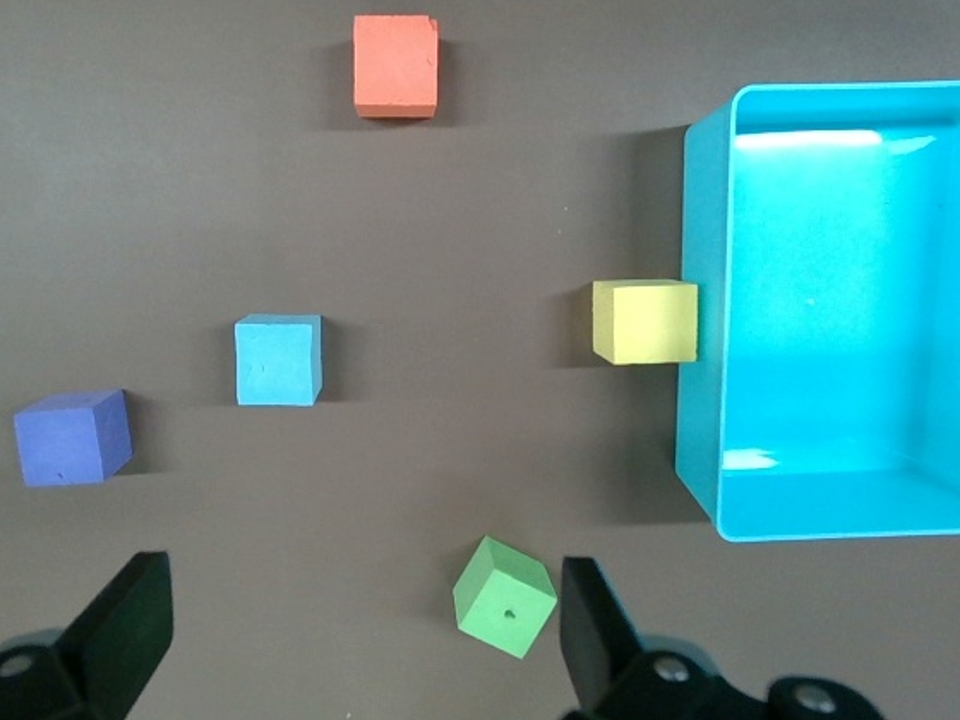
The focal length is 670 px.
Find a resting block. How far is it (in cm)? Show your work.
Location: (504, 597)
Opposite edges: (462, 576), (546, 619)
Size in the image = sqrt((546 - 462)^2 + (619 - 576)^2) = 94 px
Real size: about 7.8 cm
Distance from the camera = focal length * real size / size in the image = 670 * 7.8 / 94 = 55.6 cm
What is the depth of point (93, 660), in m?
0.114
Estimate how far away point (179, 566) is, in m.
0.586
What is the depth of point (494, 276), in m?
0.552
